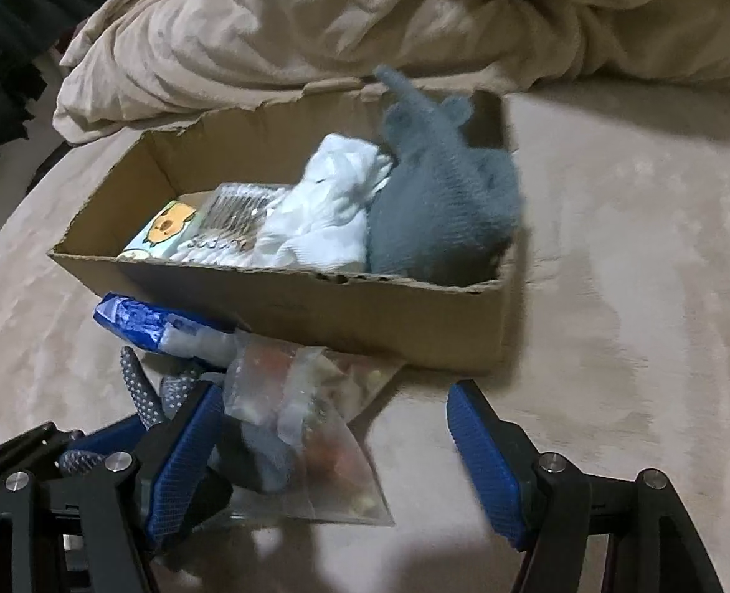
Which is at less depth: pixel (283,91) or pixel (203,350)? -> Pixel (203,350)
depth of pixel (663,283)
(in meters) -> Around 0.147 metres
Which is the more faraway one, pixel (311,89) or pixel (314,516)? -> Pixel (311,89)
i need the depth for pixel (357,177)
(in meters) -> Around 0.180 metres
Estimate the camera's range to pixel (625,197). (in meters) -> Around 0.182 metres
